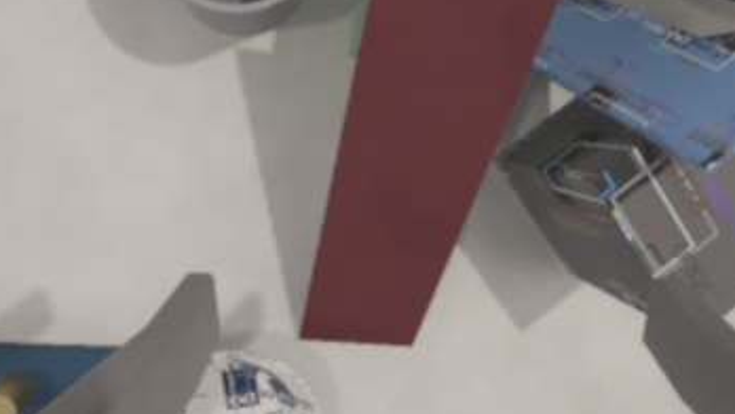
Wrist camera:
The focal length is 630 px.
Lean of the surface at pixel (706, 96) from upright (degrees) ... 30
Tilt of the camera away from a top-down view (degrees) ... 13
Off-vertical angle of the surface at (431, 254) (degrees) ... 55
